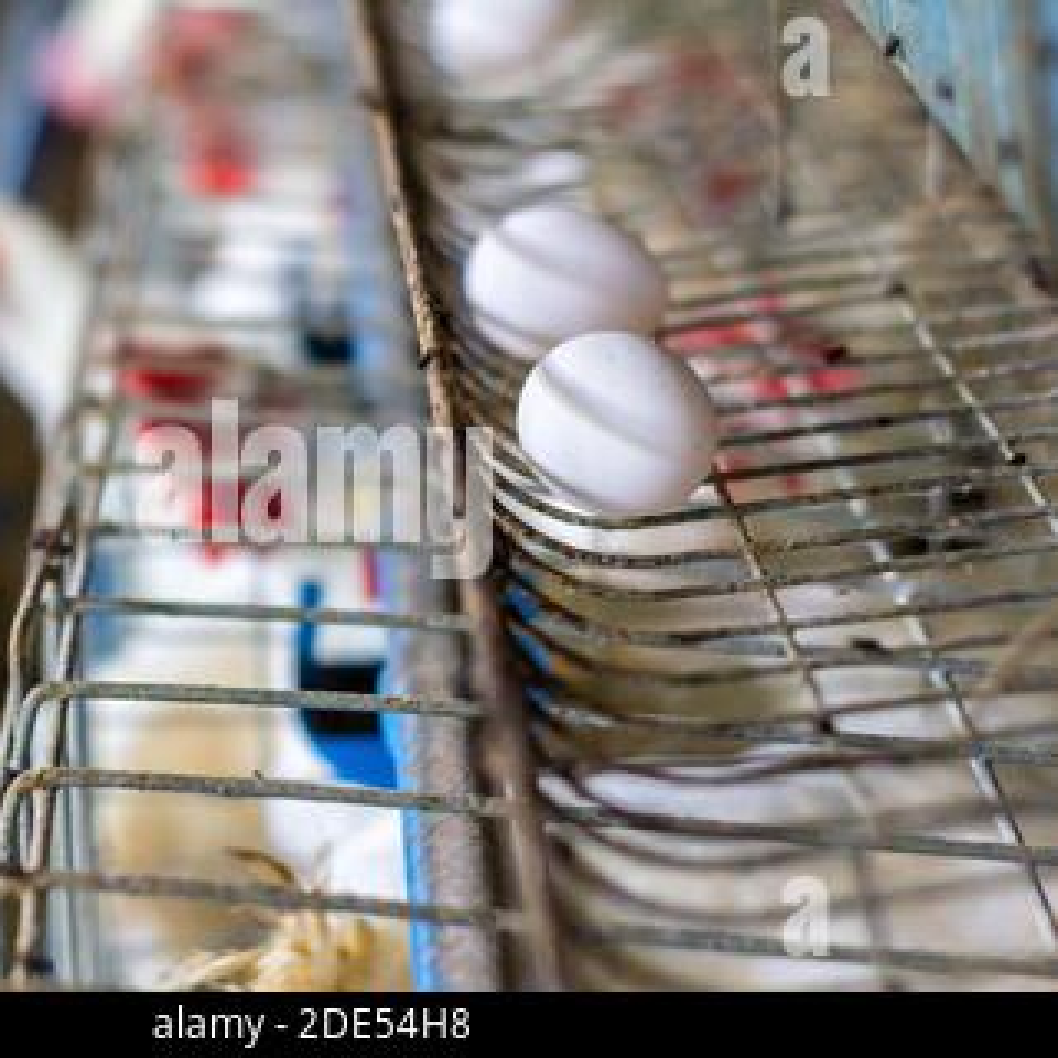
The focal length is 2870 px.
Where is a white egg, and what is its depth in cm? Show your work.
Pixel: (616, 424)
Opposite edges: (527, 381), (709, 471)
Size in the image = sqrt((709 - 527)**2 + (471 - 381)**2) = 203 px
Real size ~ 5.2 cm
Distance from the camera = focal length * real size / size in the image = 2870 * 5.2 / 203 = 73.5 cm
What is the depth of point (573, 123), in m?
0.997
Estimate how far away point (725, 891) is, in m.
0.717
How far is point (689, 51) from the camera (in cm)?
103.8
